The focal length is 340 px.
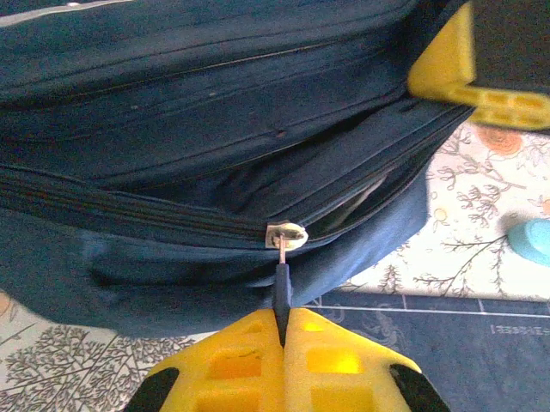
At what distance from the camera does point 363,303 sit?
18.4 centimetres

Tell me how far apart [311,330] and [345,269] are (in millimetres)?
66

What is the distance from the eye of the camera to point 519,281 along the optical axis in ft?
0.703

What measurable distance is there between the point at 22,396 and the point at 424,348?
0.625 feet

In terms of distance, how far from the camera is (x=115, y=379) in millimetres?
153

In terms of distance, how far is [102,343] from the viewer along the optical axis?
0.515ft

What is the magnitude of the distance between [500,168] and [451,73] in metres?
0.144

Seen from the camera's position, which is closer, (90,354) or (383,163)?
(383,163)

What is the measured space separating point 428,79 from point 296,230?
0.101m

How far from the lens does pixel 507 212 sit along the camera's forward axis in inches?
9.16

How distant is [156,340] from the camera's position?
0.162 m

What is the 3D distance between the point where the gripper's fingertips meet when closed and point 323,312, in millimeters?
87

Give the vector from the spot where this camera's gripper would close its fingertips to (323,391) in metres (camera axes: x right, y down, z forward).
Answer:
(0.006, -0.002, -0.035)

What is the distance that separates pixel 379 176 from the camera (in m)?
0.128

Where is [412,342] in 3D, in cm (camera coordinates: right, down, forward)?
(7.1, 7.2, 17.6)

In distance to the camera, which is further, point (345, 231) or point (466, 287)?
point (466, 287)

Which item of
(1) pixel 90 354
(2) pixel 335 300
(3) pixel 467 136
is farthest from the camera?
(3) pixel 467 136

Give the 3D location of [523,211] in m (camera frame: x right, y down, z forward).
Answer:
(0.175, 0.004, 0.235)

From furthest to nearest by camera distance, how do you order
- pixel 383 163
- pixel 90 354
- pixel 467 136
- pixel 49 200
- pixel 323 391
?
pixel 467 136, pixel 90 354, pixel 383 163, pixel 49 200, pixel 323 391

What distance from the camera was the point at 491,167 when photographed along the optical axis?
24.4 centimetres

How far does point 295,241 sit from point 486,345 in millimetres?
154

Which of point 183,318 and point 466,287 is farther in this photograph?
point 466,287

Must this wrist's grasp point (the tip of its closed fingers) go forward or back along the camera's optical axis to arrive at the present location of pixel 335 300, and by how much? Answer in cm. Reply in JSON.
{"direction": "forward", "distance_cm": 8.8}

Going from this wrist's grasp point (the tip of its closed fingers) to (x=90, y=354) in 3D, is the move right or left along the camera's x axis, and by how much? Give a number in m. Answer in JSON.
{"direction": "left", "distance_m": 0.089}

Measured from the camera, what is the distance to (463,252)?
0.214 m

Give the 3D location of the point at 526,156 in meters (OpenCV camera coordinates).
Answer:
(0.191, -0.038, 0.255)

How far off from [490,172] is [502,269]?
72mm
